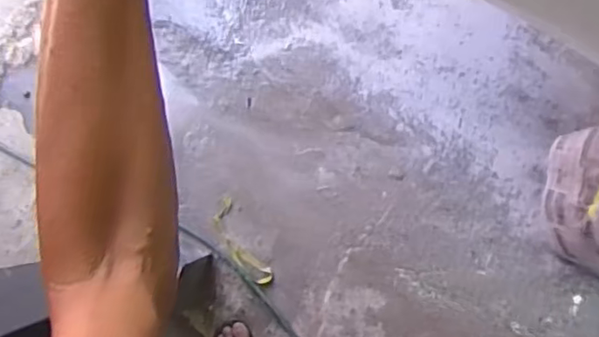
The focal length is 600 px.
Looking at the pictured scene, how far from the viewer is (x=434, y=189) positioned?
4.316 feet

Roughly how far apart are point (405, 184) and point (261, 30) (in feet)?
1.561

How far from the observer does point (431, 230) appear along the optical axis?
131.1 centimetres

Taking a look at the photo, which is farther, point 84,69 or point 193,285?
point 193,285

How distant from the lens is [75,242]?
33.0 centimetres

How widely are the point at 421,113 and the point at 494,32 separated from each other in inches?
9.66

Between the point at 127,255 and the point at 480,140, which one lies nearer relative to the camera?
the point at 127,255

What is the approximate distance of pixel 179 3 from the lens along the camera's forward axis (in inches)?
51.40

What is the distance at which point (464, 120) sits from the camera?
133.6cm

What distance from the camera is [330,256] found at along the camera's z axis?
131.0 cm

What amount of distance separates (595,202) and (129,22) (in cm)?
92.8

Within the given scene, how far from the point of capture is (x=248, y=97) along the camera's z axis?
4.418 ft

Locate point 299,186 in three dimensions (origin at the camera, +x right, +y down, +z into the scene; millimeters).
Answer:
(-1, 40, 1331)

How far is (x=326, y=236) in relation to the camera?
1317 millimetres

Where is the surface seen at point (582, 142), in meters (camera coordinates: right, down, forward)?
(0.529, -0.048, 1.112)

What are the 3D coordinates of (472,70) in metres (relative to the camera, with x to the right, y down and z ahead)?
(0.391, -0.221, 1.342)

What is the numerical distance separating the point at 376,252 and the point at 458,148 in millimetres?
296

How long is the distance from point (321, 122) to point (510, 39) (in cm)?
46.1

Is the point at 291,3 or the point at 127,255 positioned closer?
the point at 127,255

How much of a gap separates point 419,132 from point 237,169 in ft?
1.364

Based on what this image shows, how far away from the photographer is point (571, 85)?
1.314 meters
